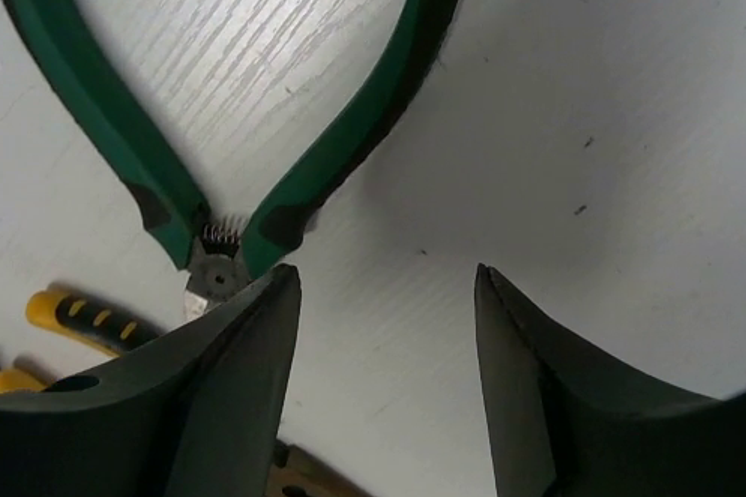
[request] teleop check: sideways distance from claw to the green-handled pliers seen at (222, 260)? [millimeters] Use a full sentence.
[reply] Measured left/right from the fingertips, the green-handled pliers seen at (222, 260) sits 53 mm left.
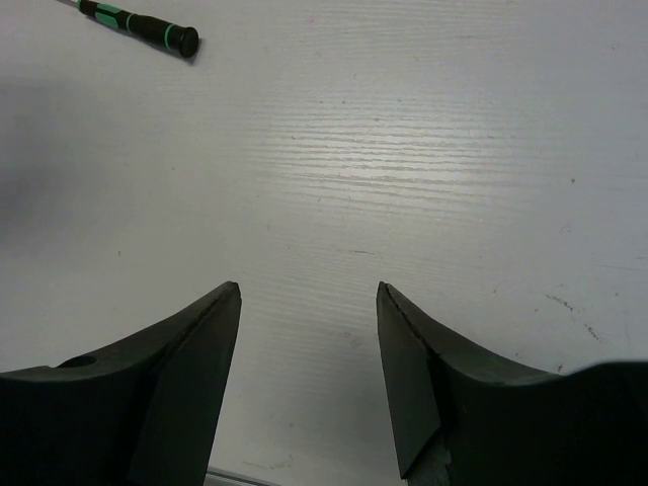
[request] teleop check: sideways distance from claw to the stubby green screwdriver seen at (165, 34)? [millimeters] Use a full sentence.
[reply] Measured left/right from the fingertips, the stubby green screwdriver seen at (165, 34) sits 98 mm left.
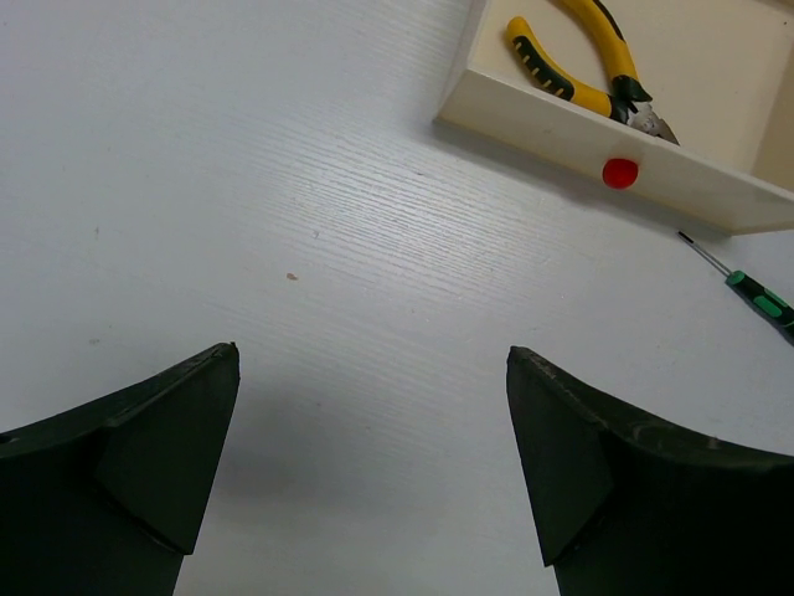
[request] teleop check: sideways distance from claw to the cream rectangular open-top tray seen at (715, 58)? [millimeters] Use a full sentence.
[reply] Measured left/right from the fingertips, the cream rectangular open-top tray seen at (715, 58) sits 224 mm right.
